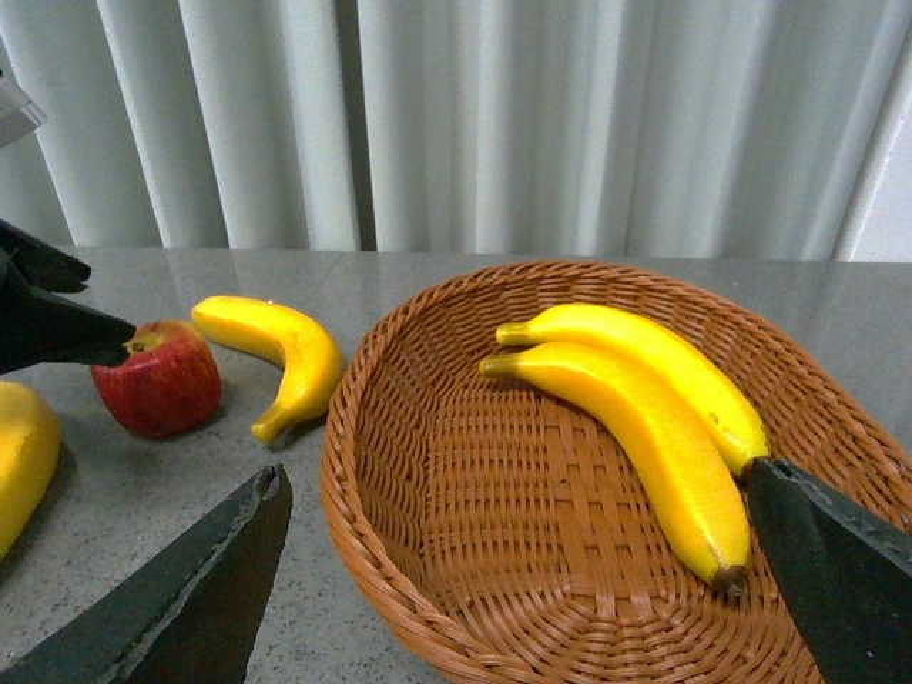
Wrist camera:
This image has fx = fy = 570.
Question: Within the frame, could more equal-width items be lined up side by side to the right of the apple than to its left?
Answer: yes

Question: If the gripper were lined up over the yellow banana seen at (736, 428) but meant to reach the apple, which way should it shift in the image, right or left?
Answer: left

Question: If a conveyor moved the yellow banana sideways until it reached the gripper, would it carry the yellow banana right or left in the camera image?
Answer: left

